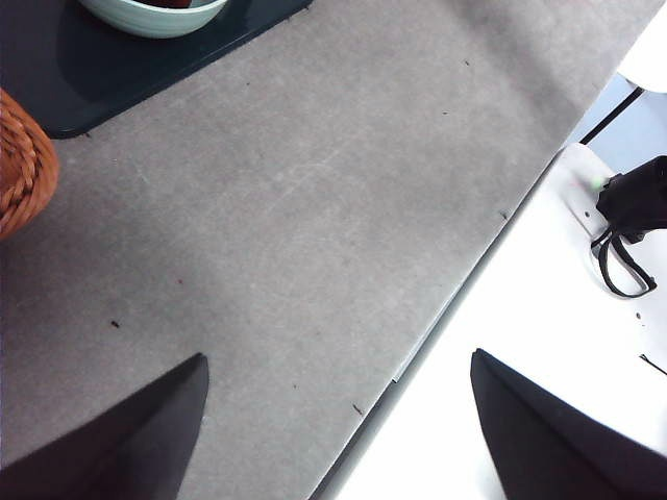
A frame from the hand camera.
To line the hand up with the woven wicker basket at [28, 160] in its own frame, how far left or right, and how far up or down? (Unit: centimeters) Left by 14.7 centimeters, up by 3.2 centimeters
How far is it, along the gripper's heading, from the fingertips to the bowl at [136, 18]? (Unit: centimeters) 22.3 centimeters
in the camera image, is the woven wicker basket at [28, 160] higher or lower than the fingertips Higher
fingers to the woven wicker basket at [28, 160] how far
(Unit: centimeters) 19.2 centimeters
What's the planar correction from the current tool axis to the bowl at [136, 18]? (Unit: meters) Left by 0.129 meters, up by 0.103 meters
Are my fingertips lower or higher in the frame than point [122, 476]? Higher
